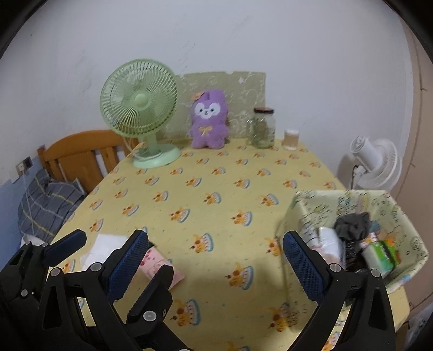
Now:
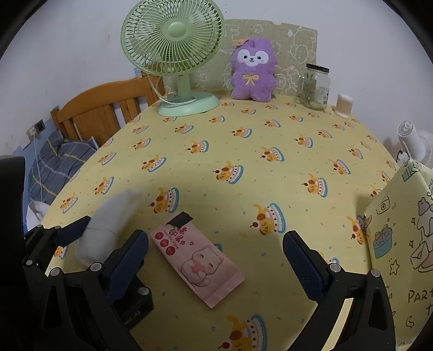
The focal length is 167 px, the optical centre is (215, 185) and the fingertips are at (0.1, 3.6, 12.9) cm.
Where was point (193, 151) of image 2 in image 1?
[157, 200]
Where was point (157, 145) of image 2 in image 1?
[132, 195]
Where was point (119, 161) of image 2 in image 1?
[105, 208]
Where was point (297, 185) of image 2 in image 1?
[227, 220]
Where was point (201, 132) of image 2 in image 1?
[164, 184]
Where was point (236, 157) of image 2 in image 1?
[186, 203]
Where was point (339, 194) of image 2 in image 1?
[261, 222]
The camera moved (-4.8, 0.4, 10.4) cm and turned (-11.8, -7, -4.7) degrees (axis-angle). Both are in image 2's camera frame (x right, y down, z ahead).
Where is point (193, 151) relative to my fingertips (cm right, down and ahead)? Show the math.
Match in image 1: (157, 200)
Lens distortion: too large to triangulate
Estimated depth ≈ 25.3 cm
Right of the camera = (x − centre x) × depth ÷ focal length = (193 − 215) × 25.3 ÷ 167 = -3.3 cm
Down from the camera = (y − centre y) × depth ÷ focal length = (151 − 185) × 25.3 ÷ 167 = -5.2 cm
Offset = (right, down, depth) − fingertips = (-3.3, -5.2, 25.3) − (0.1, 3.6, 12.9) = (-3.4, -8.8, 12.4) cm
Between the fingers? no
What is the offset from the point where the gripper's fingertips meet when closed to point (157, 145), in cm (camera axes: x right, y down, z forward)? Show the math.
Match in image 1: (132, 195)
Lens distortion: too large to triangulate
Estimated depth ≈ 27.9 cm
Right of the camera ≈ -10.2 cm
Down from the camera ≈ -7.0 cm
Offset = (right, down, depth) − fingertips = (-10.2, -7.0, 27.9) − (0.1, 3.6, 12.9) = (-10.3, -10.6, 15.0) cm
Between the fingers? no
